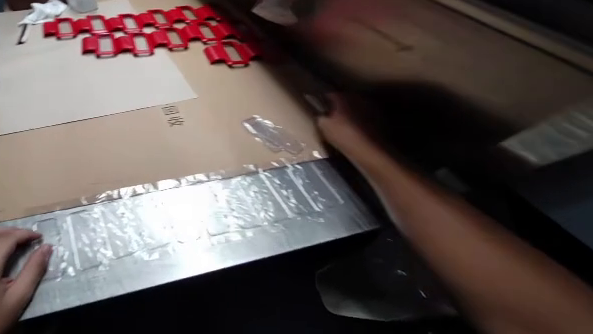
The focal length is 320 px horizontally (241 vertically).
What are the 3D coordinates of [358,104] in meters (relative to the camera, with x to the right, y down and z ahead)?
(0.089, -0.127, 0.534)

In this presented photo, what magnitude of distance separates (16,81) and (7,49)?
0.13 m

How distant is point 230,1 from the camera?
68.1 cm

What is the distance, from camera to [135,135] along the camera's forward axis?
41.9 cm

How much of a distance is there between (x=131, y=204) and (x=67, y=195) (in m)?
0.09

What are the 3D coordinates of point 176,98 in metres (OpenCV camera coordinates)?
(-0.184, -0.142, 0.476)

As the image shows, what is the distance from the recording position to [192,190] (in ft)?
1.33

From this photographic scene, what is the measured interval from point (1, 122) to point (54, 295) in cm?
32.1

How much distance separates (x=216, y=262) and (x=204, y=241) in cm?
2.9

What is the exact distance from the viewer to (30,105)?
38.1cm

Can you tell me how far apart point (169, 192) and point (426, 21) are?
0.40 m

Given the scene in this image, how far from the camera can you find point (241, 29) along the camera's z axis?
2.009 feet

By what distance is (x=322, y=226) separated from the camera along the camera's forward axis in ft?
1.45

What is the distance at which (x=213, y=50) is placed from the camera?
554mm

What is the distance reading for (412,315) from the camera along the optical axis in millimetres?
645

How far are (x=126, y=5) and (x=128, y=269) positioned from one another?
0.71 m

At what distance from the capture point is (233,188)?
1.398 ft

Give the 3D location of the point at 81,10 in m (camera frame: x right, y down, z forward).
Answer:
(-0.458, -0.461, 0.533)
